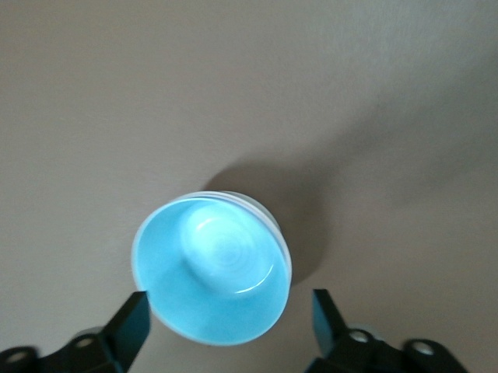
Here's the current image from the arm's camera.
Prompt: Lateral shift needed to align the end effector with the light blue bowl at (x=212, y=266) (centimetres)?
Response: 2.0 centimetres to the left.

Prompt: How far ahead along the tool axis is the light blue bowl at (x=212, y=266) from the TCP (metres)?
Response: Approximately 0.083 metres.

